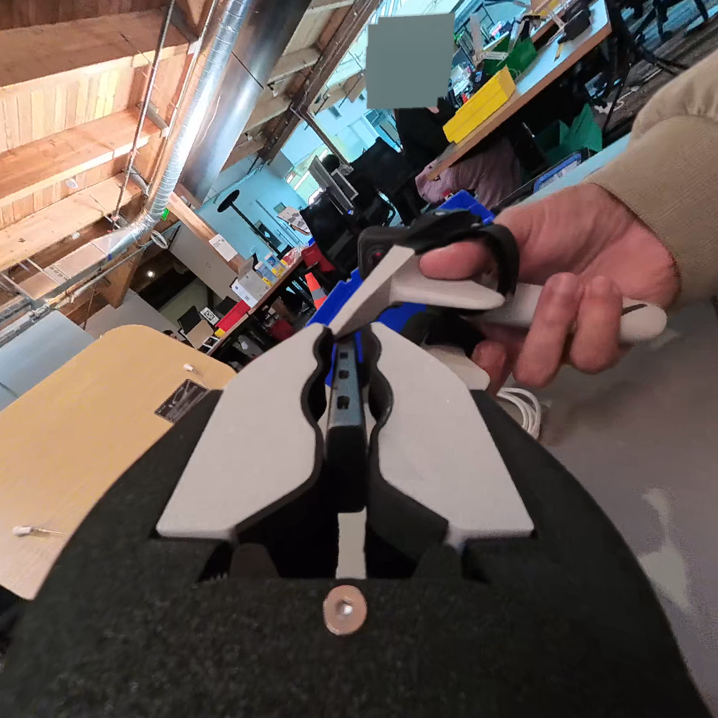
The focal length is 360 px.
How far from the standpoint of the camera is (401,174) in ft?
7.706

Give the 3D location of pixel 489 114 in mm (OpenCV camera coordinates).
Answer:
(576, -1078, 1610)

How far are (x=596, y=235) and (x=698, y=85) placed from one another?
0.086 meters

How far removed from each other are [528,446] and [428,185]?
2.375 m

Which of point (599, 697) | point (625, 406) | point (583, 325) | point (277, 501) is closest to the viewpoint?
point (599, 697)

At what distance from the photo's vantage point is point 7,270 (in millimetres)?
4720

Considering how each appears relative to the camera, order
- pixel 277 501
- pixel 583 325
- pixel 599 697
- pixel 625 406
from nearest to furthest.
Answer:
pixel 599 697
pixel 277 501
pixel 583 325
pixel 625 406

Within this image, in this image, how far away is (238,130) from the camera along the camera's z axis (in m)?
4.738

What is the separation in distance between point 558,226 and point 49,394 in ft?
2.011

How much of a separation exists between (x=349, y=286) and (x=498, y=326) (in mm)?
492

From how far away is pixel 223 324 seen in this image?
322.1 cm

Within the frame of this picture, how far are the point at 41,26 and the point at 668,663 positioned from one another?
4692 mm

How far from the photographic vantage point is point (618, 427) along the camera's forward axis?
0.219 m

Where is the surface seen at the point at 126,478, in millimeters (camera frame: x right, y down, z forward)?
(-45, 23, 71)

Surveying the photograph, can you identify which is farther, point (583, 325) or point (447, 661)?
point (583, 325)

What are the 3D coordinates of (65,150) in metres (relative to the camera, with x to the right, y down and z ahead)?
(-3.194, -2.279, 3.899)

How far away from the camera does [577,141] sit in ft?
6.702

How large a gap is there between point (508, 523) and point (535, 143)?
6.074 feet

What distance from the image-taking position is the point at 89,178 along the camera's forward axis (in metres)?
4.861

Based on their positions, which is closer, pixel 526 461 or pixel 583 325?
pixel 526 461

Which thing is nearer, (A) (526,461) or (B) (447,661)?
(B) (447,661)

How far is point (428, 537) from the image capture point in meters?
0.067

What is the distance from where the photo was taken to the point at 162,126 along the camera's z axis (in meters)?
4.696
